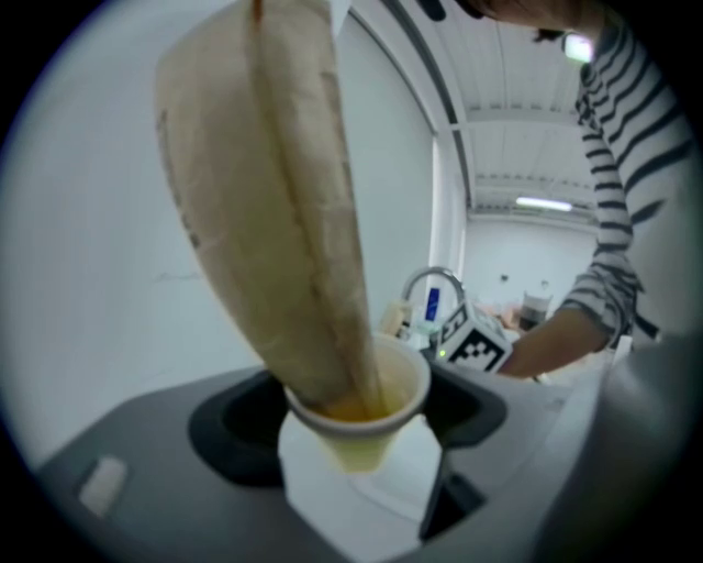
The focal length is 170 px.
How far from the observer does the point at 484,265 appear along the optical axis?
3.247 meters

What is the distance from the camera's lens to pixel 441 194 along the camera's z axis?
55.77 inches

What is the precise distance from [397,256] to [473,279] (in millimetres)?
3522

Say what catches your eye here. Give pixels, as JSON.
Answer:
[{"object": "yellow cup", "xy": [383, 379]}]

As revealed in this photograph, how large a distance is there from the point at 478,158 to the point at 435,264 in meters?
2.103

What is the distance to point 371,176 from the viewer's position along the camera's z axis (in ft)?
1.994

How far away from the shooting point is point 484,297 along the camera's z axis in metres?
3.173

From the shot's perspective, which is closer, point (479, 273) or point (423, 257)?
point (423, 257)

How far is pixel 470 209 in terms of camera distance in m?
3.379

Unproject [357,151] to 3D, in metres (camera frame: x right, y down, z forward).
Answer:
(0.018, -0.479, 0.523)

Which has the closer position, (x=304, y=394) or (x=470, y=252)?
(x=304, y=394)

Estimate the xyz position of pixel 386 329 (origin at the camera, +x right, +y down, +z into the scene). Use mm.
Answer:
(57, 83, 272)

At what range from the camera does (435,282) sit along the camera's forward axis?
156.2 cm

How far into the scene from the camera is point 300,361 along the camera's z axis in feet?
0.183

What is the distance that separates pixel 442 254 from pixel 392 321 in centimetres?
147.6

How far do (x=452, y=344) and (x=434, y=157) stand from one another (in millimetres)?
1972

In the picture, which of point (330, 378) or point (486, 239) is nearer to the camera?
point (330, 378)

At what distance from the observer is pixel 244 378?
6.1 centimetres
